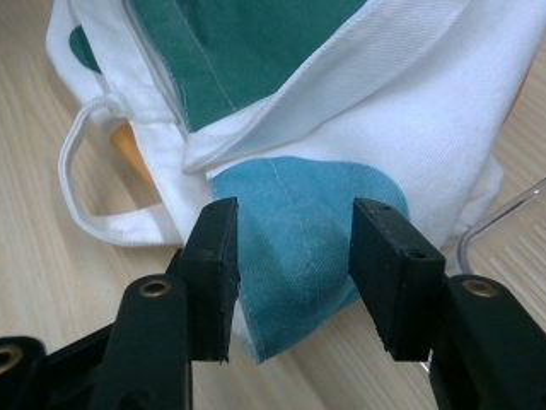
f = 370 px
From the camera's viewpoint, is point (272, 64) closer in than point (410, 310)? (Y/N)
N
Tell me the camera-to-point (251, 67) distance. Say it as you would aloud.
Seven inches
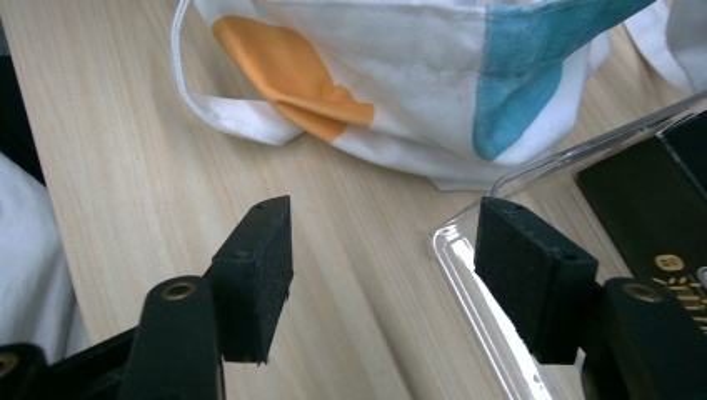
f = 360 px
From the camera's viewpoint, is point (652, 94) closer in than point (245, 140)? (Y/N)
N
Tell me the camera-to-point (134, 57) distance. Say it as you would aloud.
Eight inches
